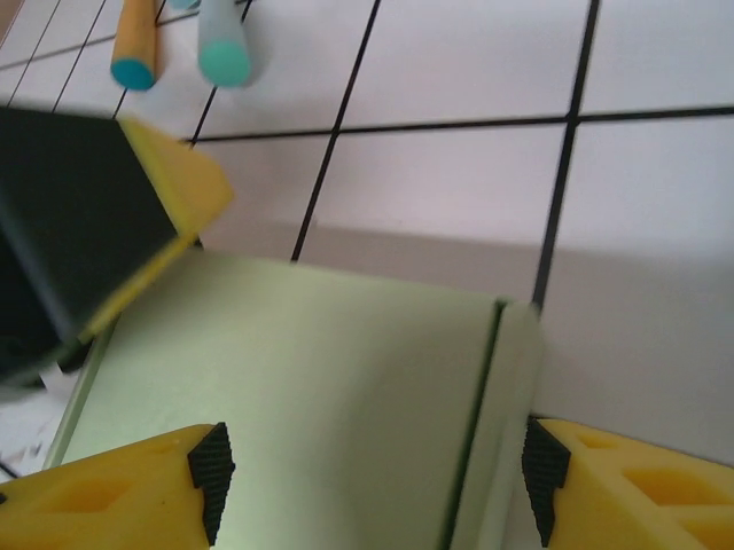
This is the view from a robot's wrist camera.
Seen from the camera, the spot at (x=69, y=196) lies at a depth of 10.7cm.
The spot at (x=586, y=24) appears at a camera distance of 16.2cm.
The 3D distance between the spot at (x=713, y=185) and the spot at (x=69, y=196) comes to 17.0cm.
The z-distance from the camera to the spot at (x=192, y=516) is 7.6cm.
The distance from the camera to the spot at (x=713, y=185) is 12.7cm.
